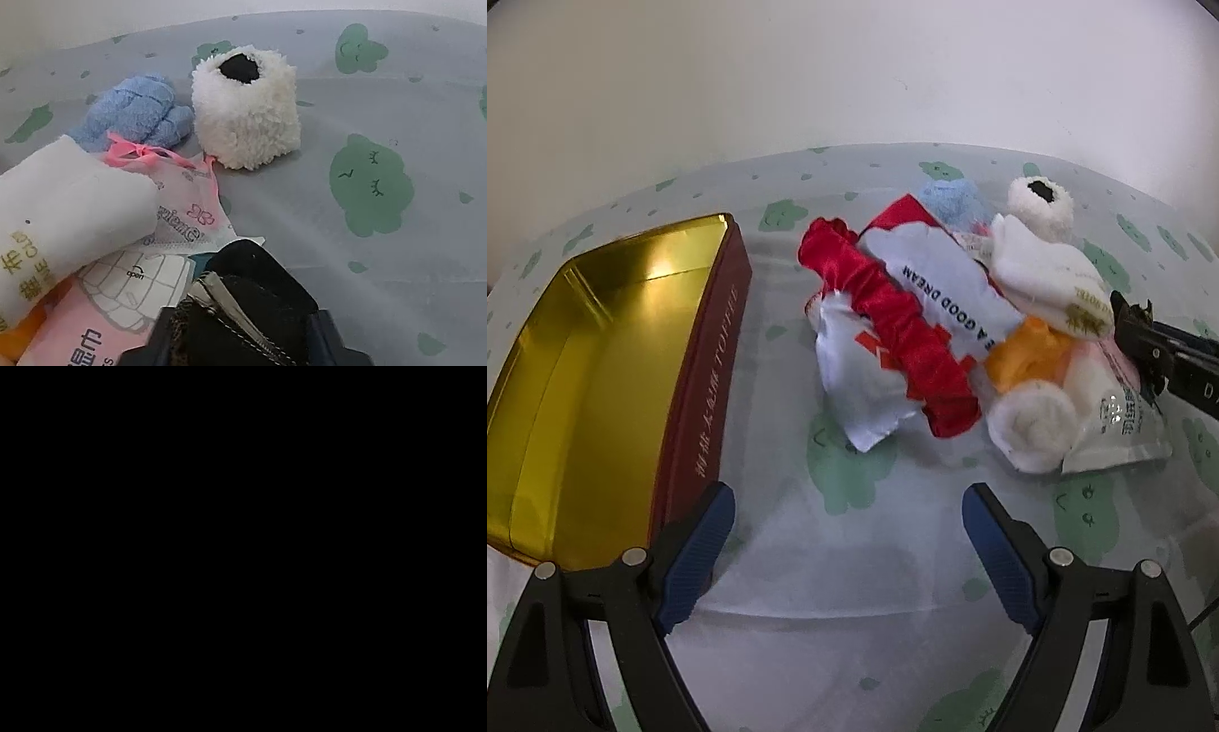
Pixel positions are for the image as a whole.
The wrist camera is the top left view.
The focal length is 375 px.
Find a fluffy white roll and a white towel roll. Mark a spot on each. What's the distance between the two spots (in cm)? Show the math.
Fluffy white roll: at (248, 116), depth ≈ 18.7 cm
White towel roll: at (47, 219), depth ≈ 11.8 cm
Offset across the image ≈ 8.9 cm
Depth offset = 18.7 - 11.8 = 6.9 cm
Total distance = sqrt(offset across the image^2 + depth offset^2) = sqrt(8.9^2 + 6.9^2) = 11.3 cm
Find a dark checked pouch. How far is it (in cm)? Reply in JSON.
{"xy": [248, 297], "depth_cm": 10.5}
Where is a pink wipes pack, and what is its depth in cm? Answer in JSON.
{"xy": [90, 345], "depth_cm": 11.8}
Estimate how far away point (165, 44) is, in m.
0.345
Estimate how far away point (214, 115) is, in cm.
19.2
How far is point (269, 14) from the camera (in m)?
0.332
